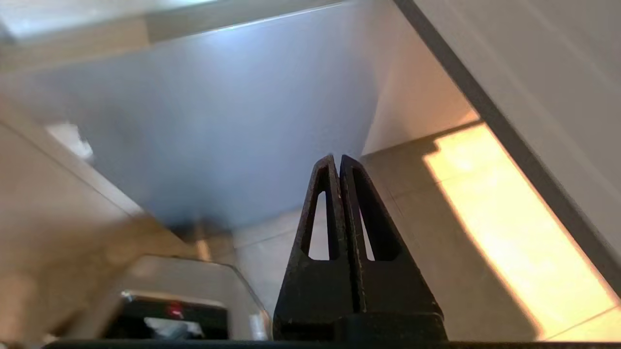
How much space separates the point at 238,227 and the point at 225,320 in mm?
385

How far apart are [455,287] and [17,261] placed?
134.2 centimetres

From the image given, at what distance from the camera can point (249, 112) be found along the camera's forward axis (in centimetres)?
62.9

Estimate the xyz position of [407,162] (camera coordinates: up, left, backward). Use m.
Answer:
(0.062, -0.386, -1.285)

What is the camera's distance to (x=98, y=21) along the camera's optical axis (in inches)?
17.52

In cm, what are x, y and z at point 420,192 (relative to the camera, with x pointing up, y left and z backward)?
(-5.8, -41.7, -122.4)

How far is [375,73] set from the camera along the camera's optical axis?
0.68m

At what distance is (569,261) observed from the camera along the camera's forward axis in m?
1.10

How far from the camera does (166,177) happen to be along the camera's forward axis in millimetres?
701

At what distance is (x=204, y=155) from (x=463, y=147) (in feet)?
3.55

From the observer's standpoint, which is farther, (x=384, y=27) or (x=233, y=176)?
(x=233, y=176)

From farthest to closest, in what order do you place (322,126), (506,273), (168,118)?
(506,273)
(322,126)
(168,118)

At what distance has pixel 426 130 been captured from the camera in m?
1.22

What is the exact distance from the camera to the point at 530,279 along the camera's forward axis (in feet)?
3.49

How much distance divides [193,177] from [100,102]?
0.29m

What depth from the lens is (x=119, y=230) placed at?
0.98 meters

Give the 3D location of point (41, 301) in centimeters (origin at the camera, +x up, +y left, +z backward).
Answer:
(-39.8, 86.8, -100.7)

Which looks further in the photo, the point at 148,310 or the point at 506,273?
the point at 506,273

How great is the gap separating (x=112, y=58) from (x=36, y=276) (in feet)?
3.33

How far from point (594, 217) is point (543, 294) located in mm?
966

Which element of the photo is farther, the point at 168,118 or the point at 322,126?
the point at 322,126

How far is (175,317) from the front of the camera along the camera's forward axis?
0.78m

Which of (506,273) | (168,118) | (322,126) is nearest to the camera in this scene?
(168,118)
